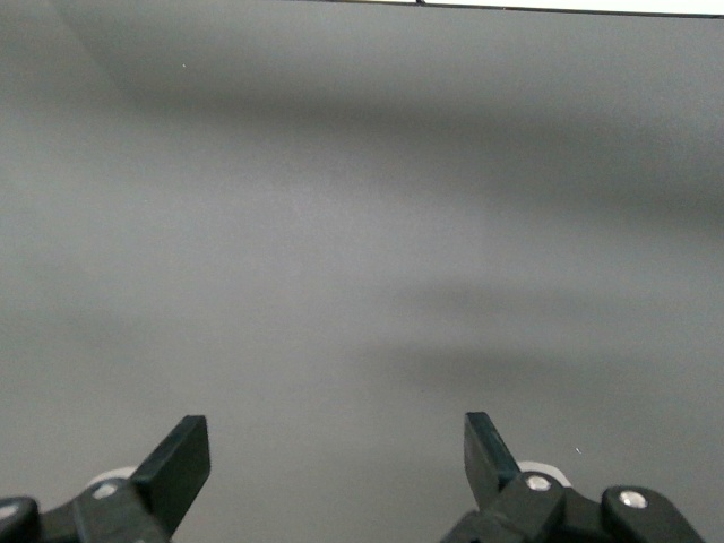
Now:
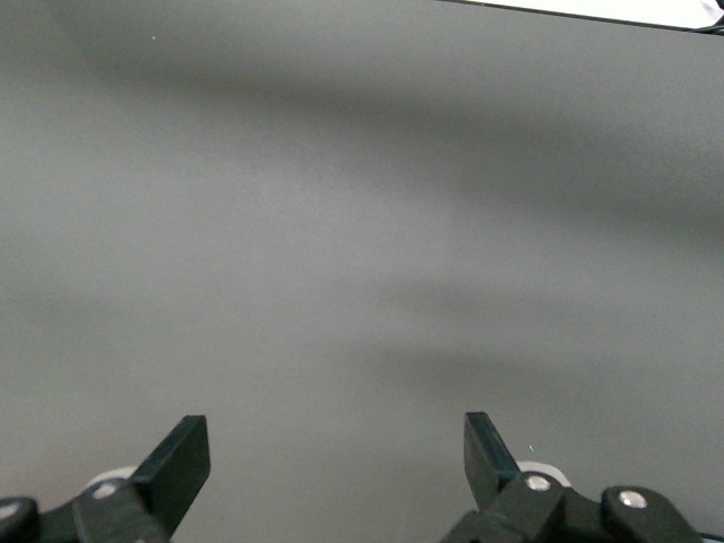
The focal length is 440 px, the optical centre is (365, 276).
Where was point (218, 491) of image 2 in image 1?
[264, 505]
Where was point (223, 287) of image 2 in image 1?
[260, 303]
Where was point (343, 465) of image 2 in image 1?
[386, 475]
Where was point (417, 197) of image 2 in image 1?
[449, 204]
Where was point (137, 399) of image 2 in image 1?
[181, 417]
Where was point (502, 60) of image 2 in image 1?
[528, 62]
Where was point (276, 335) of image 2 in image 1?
[314, 348]
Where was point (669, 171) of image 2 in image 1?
[707, 162]
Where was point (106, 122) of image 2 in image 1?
[142, 149]
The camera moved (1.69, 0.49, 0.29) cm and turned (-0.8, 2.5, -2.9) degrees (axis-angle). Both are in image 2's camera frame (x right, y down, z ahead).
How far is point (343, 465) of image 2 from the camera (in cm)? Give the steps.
In image 1: (386, 475)
Lens distortion: small
Without the rotation = (386, 475) rotated by (0.8, -2.5, 2.9) degrees = (357, 468)
Shift in x = 357 - 343 = 14 px
Pixels from centre = 357 - 365 = -8 px
Depth = (focal length * move right - pixels from centre * move ahead) / shift = (440 * 1.69 - (-8) * 0.29) / 14 = (743.6 - (-2.32)) / 14 = 745.92 / 14 = 53.3 cm
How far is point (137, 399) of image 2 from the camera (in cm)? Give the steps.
In image 1: (181, 417)
Lens distortion: small
Without the rotation = (181, 417) rotated by (0.8, -2.5, 2.9) degrees = (152, 403)
Shift in x = 152 - 137 = 15 px
Pixels from centre = 152 - 365 = -213 px
Depth = (focal length * move right - pixels from centre * move ahead) / shift = (440 * 1.69 - (-213) * 0.29) / 15 = (743.6 - (-61.77)) / 15 = 805.37 / 15 = 53.7 cm
